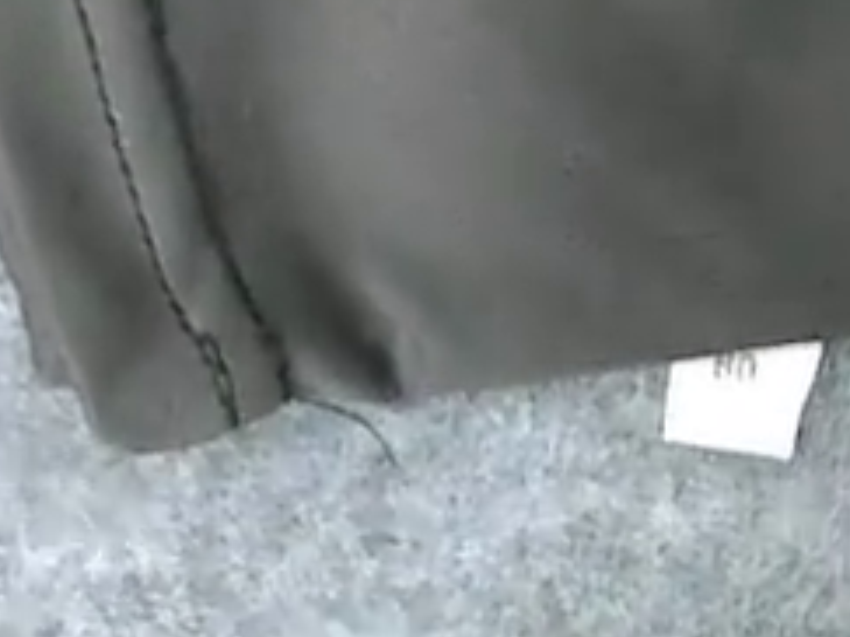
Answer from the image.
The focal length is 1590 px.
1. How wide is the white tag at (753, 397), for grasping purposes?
16 mm
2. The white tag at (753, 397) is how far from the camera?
183 mm
